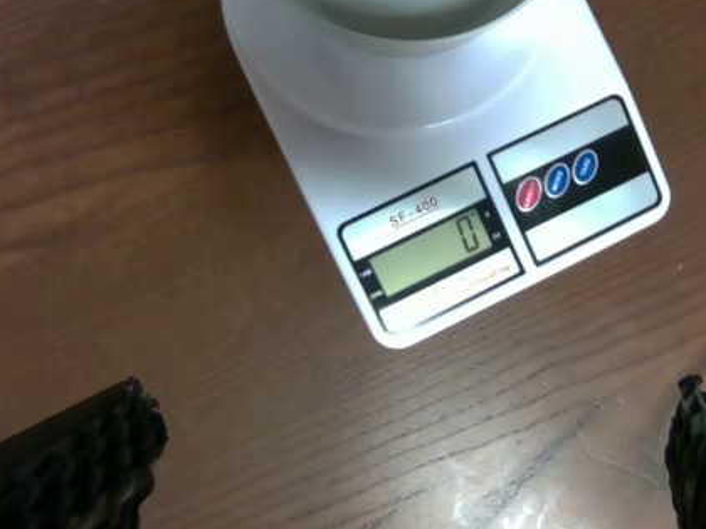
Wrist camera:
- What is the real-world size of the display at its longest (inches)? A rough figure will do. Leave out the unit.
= 2
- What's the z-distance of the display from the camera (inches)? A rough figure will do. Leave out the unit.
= 9
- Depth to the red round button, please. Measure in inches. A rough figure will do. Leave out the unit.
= 10
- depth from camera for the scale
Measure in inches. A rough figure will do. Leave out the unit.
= 9
